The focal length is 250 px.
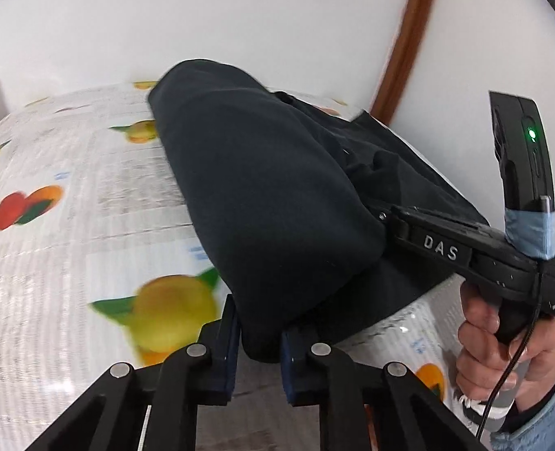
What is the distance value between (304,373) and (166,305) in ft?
0.29

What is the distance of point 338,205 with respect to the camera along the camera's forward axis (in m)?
0.13

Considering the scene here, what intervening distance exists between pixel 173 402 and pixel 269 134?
0.427 ft

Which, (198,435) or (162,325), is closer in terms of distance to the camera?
(198,435)

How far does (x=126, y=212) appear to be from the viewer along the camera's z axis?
0.17 meters

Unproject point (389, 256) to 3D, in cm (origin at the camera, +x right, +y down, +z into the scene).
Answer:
(7.7, 2.1, 16.2)

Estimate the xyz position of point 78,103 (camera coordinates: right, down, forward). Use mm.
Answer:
(-319, -210, 285)

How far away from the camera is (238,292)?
0.329 feet

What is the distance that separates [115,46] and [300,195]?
49.3cm

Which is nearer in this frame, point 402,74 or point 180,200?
point 180,200

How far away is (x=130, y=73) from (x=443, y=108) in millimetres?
779

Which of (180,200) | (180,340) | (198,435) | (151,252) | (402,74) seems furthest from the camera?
(402,74)

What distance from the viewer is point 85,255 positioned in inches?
5.11

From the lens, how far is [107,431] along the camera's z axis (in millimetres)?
36

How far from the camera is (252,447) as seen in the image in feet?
0.28

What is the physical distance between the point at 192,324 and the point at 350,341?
96 mm

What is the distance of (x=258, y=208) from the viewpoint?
0.11 meters

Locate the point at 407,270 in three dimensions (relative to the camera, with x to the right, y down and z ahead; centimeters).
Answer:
(9.5, 3.1, 16.7)

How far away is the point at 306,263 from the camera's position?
0.342ft

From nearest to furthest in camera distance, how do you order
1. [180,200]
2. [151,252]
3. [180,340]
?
1. [180,340]
2. [151,252]
3. [180,200]

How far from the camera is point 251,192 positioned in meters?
0.11

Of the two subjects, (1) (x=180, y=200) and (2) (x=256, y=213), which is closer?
(2) (x=256, y=213)

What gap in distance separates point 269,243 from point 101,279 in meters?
0.11
